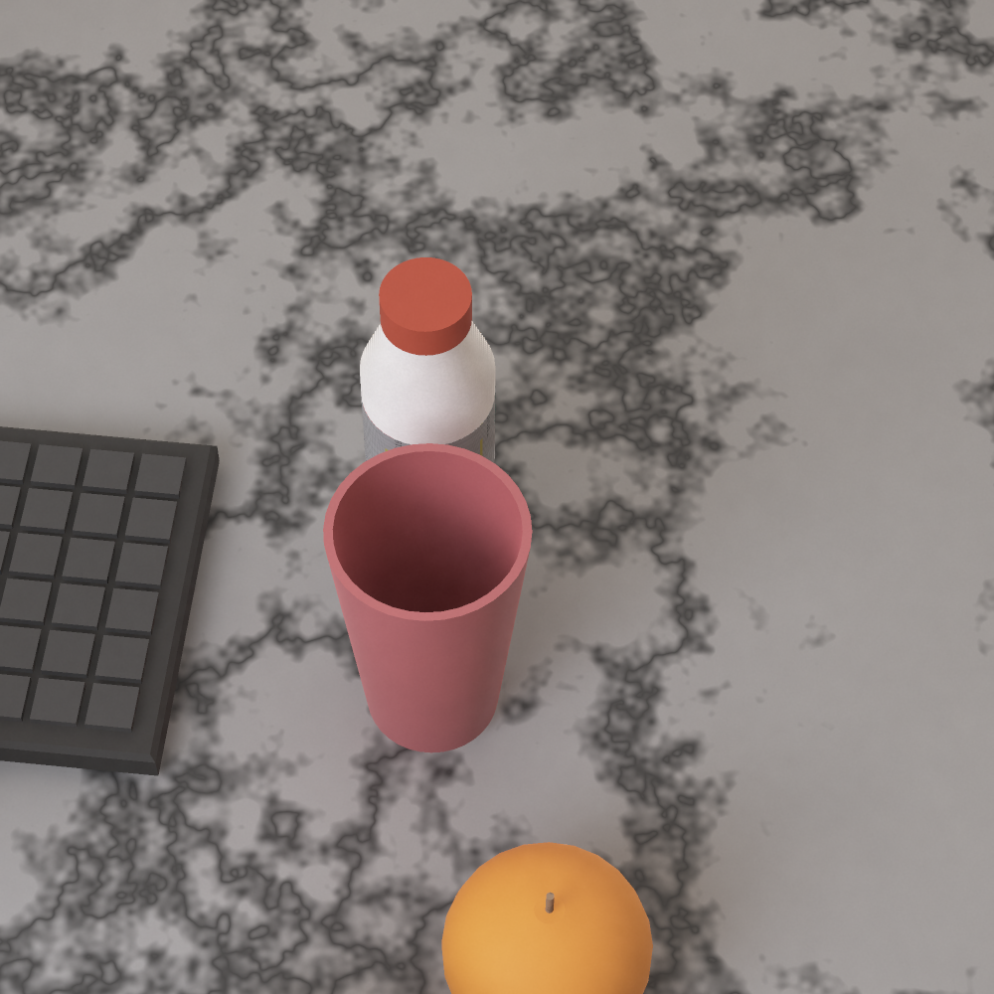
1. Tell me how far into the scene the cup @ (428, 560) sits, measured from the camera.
87cm.
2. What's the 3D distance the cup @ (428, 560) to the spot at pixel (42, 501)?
15cm.
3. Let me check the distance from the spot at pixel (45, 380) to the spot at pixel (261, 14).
20cm.
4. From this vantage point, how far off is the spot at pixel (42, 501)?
92cm.
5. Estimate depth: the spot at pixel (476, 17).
107cm.
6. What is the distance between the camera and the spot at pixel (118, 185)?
102cm.
